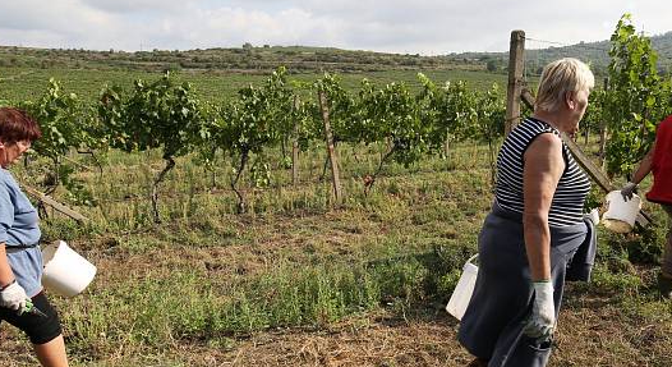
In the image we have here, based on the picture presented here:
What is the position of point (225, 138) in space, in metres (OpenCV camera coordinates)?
(-1.80, -0.73, 9.02)

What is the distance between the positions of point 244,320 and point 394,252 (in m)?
2.25

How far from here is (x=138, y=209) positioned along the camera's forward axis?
8243mm

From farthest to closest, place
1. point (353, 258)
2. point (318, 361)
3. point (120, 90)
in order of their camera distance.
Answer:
point (120, 90) → point (353, 258) → point (318, 361)

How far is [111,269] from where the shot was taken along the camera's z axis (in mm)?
6014

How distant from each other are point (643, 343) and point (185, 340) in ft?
11.0

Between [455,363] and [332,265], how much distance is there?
7.56ft

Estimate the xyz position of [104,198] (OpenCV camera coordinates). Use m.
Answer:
(-4.10, 0.29, 9.84)

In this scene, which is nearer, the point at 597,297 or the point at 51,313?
the point at 51,313

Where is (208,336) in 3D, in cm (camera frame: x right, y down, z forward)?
(-97, 118, 416)

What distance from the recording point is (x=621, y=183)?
293 inches

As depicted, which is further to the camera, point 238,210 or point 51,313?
point 238,210

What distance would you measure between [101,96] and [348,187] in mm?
4346

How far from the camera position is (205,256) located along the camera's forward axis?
641 cm

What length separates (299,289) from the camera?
476 cm

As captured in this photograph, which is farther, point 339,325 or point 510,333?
point 339,325

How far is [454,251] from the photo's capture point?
17.9ft

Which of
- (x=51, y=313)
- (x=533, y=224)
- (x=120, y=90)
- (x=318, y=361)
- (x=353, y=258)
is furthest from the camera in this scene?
(x=120, y=90)

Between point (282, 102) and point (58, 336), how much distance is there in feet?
22.4

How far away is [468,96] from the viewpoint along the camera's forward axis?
11.8m

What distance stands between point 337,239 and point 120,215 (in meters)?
3.31

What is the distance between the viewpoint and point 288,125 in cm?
994

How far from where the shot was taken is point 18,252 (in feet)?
9.62
